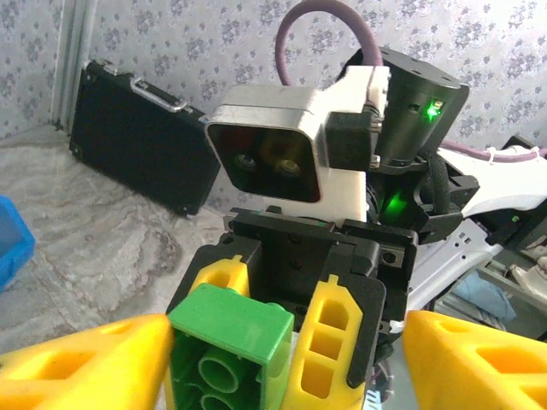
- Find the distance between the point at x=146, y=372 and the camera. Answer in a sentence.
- Its depth is about 8.2 cm.
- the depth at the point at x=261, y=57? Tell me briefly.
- Estimated at 68.5 cm.
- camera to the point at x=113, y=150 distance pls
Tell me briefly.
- Somewhere near 66.8 cm.
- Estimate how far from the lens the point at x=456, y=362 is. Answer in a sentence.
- That's 6.6 cm.
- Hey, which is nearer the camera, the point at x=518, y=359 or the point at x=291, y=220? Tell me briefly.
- Should be the point at x=518, y=359.
